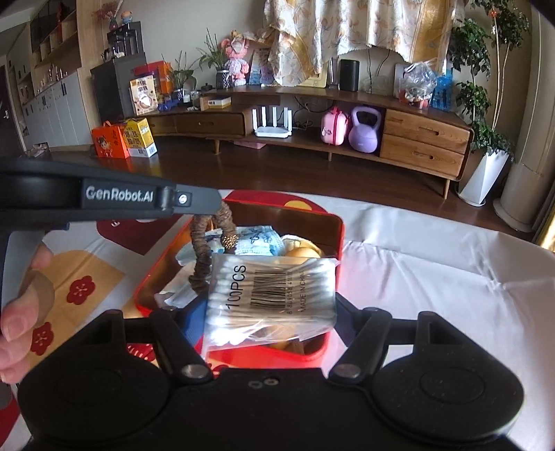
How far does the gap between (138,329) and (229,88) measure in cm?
174.5

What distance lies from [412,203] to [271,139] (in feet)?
3.03

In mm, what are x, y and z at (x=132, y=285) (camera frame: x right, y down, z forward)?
(-182, 63, 298)

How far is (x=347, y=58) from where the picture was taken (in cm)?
125.9

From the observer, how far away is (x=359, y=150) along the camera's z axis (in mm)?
1346

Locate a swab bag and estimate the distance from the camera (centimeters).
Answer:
(274, 295), 12.5 centimeters

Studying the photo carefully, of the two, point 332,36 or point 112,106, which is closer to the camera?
point 332,36

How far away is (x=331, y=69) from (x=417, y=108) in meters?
0.58

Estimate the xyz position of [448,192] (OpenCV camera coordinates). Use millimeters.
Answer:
(1099, -278, 1325)

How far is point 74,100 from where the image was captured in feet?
6.07

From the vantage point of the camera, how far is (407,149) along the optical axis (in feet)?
3.94

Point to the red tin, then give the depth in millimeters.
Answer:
(333, 222), 296 millimeters

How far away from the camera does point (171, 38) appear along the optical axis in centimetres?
151.7

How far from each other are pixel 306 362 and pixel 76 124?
3.20 m

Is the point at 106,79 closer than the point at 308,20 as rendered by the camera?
No

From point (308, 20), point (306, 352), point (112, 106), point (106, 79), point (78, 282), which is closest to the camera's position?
point (306, 352)

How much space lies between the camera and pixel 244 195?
446 mm

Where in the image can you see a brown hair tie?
(203, 253)

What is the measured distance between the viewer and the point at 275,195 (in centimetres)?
44.0

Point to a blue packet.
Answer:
[260, 239]

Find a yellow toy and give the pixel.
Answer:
(304,252)

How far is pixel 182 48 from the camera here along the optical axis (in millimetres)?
1563
